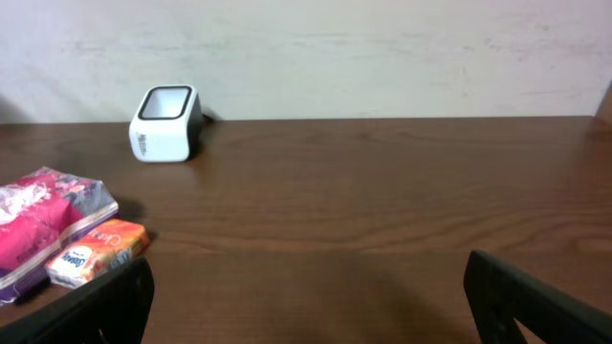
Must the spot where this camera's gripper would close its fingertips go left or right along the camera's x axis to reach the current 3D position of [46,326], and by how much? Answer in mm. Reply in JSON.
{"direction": "left", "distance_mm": 50}

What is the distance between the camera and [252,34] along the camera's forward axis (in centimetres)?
53.4

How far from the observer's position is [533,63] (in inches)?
21.63

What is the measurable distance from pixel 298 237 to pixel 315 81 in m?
0.336

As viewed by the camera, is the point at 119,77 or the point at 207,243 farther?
the point at 119,77

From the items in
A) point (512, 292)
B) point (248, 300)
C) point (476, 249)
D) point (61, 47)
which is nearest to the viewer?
point (512, 292)

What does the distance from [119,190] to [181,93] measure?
0.182 m

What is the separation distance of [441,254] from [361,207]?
103 millimetres

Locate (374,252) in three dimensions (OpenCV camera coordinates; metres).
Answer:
(0.073, 0.084, 0.316)

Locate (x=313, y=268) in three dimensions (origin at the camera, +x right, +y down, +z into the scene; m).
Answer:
(0.010, 0.095, 0.301)

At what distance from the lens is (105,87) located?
587 mm

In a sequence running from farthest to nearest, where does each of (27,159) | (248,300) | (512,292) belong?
(27,159)
(248,300)
(512,292)

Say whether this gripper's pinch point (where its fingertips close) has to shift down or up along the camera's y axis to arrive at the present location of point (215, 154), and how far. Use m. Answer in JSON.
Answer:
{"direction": "up", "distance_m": 0.061}

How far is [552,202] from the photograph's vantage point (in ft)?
1.233

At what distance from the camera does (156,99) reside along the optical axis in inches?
19.54

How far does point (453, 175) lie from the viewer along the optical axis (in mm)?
430

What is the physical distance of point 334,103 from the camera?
595mm

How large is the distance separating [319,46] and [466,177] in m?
0.321

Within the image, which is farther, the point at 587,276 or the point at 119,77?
the point at 119,77

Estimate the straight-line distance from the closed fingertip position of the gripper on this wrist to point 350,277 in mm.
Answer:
211

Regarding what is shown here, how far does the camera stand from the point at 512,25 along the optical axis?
518 mm

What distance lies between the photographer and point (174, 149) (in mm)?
466

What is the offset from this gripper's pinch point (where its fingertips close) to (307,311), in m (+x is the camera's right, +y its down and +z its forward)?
(0.004, 0.085, 0.168)

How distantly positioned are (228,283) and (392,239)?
0.571 feet

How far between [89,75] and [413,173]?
60.1 cm

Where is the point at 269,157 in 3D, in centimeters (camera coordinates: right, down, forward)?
(-5.4, -2.1, 49.0)

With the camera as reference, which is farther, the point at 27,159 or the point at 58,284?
the point at 27,159
